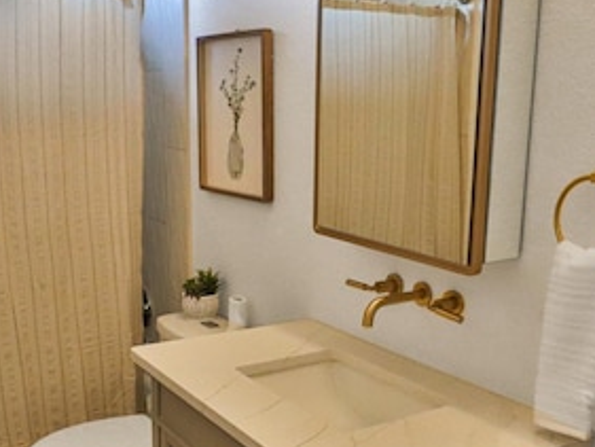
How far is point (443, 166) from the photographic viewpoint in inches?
63.3

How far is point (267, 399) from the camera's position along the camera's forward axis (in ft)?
5.27

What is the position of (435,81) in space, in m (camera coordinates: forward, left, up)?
(1.61, -0.28, 0.28)

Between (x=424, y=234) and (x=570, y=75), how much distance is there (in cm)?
42

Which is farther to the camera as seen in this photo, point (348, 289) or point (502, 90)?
point (348, 289)

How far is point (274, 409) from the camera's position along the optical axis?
5.09 feet

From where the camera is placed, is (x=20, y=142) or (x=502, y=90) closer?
(x=502, y=90)

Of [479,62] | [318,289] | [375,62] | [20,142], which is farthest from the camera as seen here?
[20,142]

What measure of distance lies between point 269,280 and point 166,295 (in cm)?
79

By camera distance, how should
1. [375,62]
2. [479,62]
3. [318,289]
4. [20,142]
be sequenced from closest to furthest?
[479,62]
[375,62]
[318,289]
[20,142]

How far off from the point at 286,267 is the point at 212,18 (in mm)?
852

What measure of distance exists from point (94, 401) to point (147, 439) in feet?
1.64

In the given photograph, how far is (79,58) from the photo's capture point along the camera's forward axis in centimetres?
260

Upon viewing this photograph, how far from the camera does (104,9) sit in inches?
103

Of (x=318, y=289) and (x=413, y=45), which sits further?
(x=318, y=289)

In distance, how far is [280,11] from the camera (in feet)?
7.14

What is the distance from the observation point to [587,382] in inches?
52.6

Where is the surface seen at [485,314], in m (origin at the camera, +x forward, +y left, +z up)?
(1.66, -0.39, -0.19)

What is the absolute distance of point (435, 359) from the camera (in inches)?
70.6

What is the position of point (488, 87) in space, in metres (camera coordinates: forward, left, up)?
(1.47, -0.35, 0.25)

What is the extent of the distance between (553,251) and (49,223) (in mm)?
1723

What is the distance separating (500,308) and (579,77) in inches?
18.9

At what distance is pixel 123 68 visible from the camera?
2683mm
